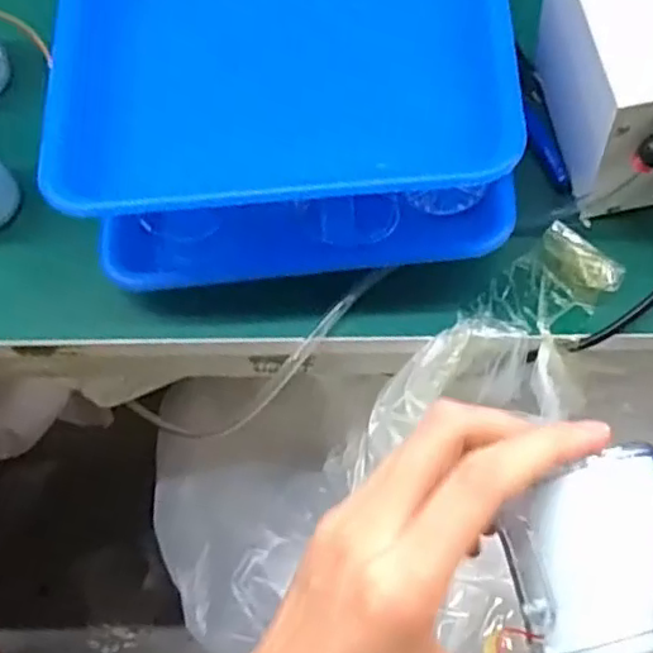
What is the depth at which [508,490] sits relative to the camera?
192mm

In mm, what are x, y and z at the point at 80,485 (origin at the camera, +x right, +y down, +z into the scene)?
(-379, 259, 1205)

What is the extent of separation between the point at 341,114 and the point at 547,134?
139 mm

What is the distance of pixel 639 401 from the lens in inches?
22.87

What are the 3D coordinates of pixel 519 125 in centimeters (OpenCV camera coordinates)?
(10.3, -10.0, 40.0)

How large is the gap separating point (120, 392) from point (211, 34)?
32.8 cm

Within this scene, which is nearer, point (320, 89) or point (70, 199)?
point (70, 199)

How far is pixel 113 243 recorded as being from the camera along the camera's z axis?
492 millimetres

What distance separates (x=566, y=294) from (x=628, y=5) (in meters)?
0.158

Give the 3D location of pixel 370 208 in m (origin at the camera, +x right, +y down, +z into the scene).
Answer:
(0.031, -0.070, 0.492)

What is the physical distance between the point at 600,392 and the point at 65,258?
0.373 meters

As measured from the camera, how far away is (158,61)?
478mm

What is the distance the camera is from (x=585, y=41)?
430 millimetres

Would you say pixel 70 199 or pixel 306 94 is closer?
pixel 70 199

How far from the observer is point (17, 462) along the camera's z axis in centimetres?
115.9

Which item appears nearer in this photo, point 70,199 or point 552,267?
point 70,199

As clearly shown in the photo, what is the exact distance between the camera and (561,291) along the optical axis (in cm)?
46.9

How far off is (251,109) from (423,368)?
0.182m

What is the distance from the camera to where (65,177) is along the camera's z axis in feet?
1.409

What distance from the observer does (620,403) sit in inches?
23.05

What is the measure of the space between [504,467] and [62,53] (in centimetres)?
37.7
